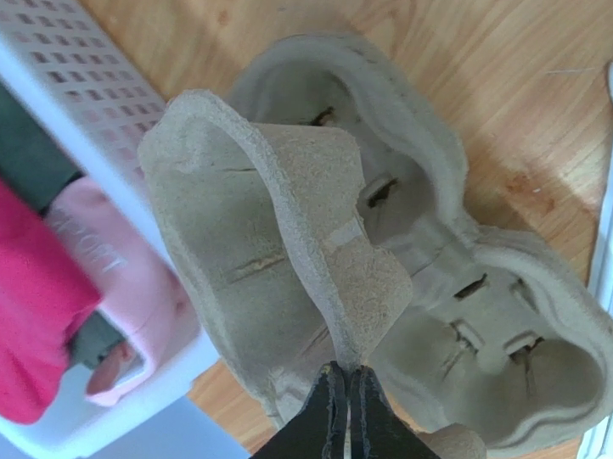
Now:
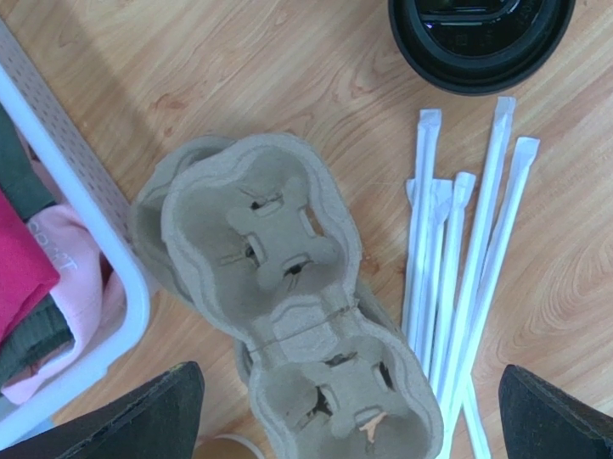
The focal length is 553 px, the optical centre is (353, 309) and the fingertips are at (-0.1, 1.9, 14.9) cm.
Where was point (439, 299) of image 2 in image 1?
out of view
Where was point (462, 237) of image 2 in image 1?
out of view
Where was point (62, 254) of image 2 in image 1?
[104, 247]
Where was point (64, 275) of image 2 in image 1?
[109, 282]
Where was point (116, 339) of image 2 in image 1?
[192, 354]
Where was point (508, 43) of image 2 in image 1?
out of view
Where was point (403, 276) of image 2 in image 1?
[595, 216]
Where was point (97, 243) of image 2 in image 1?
[135, 226]
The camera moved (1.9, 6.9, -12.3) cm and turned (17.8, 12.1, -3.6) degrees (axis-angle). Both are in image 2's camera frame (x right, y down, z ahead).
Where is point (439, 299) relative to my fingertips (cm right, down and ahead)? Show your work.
Match in image 1: out of view, so can't triangulate
Estimated depth ≈ 38.7 cm
Right of the camera = (x − centre x) × depth ÷ focal length = (439 − 353) × 38.7 ÷ 553 = 6.0 cm
Down from the camera = (y − centre y) × depth ÷ focal length = (299 − 309) × 38.7 ÷ 553 = -0.7 cm
Offset = (right, down, depth) − fingertips = (6.0, -0.7, 38.7) − (-0.1, 1.9, 14.9) = (6.1, -2.6, 23.8) cm
If I closed now, would that point be between the fingertips? no
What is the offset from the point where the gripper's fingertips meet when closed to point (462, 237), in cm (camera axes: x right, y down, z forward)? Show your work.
Match in image 1: out of view, so can't triangulate
Estimated depth ≈ 37.7 cm
Right of the camera = (x − centre x) × depth ÷ focal length = (462 − 353) × 37.7 ÷ 553 = 7.4 cm
Down from the camera = (y − centre y) × depth ÷ focal length = (237 − 309) × 37.7 ÷ 553 = -4.9 cm
Offset = (right, down, depth) − fingertips = (7.4, -4.9, 37.7) − (-0.1, 1.9, 14.9) = (7.5, -6.8, 22.8) cm
If I closed now, would that point be between the fingertips? no
